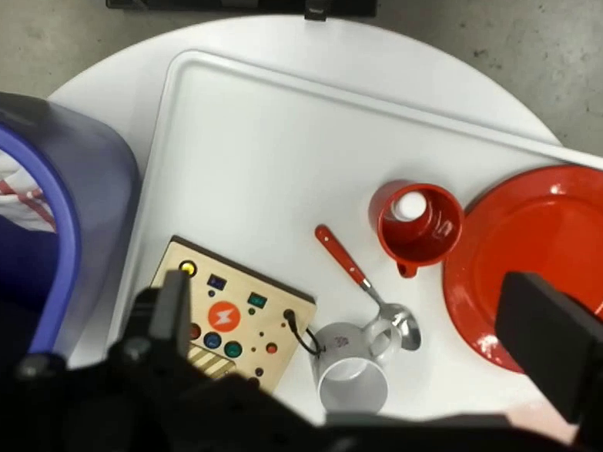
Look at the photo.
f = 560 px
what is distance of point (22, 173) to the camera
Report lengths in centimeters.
Roughly 57.7 centimeters.
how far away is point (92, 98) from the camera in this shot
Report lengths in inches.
It's about 26.1 inches away.
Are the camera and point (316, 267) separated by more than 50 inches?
No.
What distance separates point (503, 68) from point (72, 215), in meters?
Approximately 1.295 meters.
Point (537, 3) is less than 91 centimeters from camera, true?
No.
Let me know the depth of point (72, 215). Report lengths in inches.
Maybe 12.3 inches.
